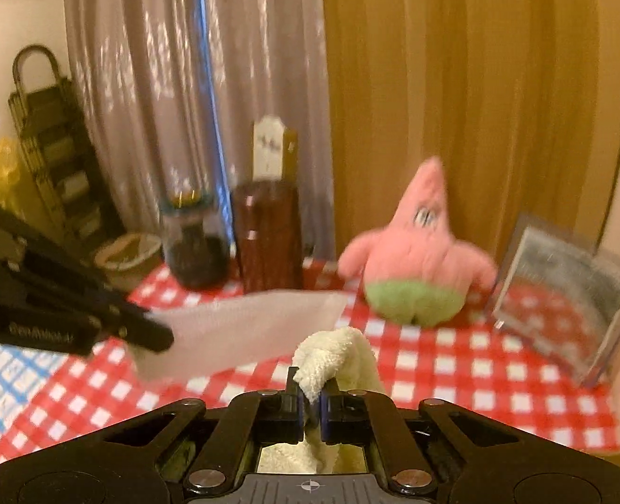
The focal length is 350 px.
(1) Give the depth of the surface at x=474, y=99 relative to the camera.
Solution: approx. 453 mm
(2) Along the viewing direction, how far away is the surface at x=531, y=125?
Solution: approx. 436 mm
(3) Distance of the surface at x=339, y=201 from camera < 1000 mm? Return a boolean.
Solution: true
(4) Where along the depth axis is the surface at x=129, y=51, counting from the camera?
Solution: approx. 1424 mm
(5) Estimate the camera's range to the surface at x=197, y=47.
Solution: approx. 1352 mm
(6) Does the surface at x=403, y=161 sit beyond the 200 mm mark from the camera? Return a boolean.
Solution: true
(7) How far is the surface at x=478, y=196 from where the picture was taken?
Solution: approx. 522 mm
